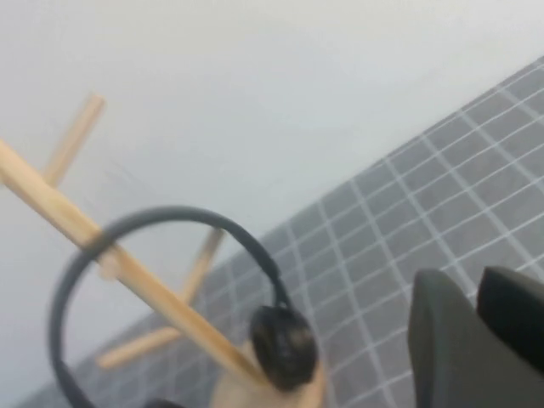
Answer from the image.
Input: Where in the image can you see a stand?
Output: x=52, y=209
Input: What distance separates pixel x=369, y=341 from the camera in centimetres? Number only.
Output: 44.6
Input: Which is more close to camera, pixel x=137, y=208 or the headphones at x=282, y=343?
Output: headphones at x=282, y=343
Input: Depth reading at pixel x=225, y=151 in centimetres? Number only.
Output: 62.0
